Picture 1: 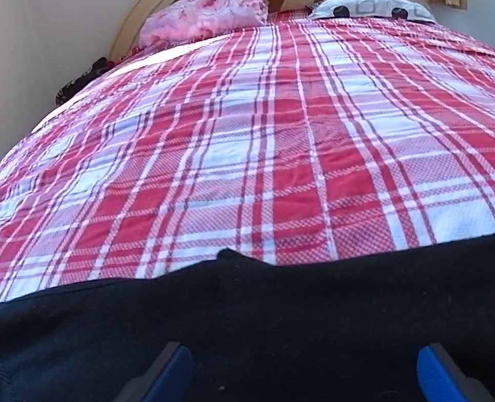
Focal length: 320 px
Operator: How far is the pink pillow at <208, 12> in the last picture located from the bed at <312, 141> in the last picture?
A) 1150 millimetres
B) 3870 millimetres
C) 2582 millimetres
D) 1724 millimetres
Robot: A
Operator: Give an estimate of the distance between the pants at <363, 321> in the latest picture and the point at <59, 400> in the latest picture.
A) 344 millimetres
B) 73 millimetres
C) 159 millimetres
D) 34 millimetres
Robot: C
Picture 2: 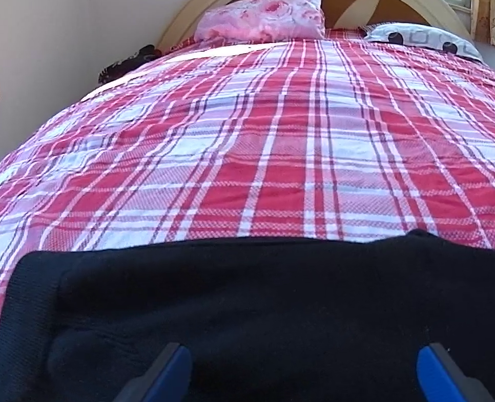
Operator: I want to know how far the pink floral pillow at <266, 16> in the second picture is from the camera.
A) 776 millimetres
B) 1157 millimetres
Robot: B
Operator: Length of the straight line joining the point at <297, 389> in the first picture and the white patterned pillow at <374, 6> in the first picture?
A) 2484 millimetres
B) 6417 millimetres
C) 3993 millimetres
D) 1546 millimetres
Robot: D
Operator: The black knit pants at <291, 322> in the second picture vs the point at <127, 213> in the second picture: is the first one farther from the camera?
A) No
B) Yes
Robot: A
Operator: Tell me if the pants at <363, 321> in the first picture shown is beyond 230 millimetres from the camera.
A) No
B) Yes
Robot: A
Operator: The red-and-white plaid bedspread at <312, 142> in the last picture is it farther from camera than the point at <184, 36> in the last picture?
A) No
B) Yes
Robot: A
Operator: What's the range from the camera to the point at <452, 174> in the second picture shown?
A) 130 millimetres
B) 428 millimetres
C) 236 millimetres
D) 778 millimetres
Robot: C
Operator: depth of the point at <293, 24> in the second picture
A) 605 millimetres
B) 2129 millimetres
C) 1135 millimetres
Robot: C
